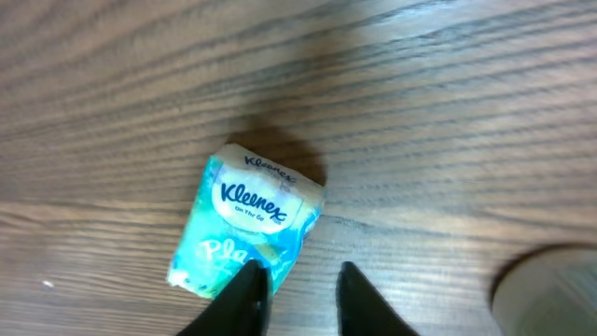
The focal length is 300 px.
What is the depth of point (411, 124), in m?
0.13
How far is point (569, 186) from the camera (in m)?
0.13
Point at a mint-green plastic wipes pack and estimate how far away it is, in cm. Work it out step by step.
Pixel: (257, 204)
Opposite edges: (192, 209), (299, 252)
Size in the image = √((299 - 192)² + (252 - 209)²) = 115 px
True size ≈ 4.7 cm
Distance = focal length × true size / size in the image = 300 × 4.7 / 115 = 12.3 cm
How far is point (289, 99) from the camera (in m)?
0.14
